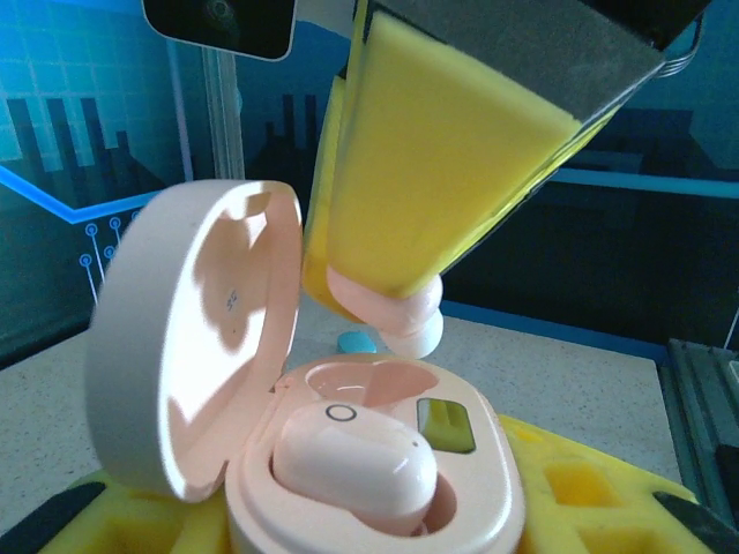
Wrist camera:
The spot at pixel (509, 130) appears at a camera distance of 2.5 inches.
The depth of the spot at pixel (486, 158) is 2.5 inches.
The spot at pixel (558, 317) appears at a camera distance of 26.1 inches.
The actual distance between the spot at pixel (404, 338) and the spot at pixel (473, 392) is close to 0.6 inches.
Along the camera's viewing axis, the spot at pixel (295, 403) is 3.0 inches out.
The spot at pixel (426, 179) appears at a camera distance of 2.6 inches.
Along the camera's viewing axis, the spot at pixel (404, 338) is 3.2 inches out.
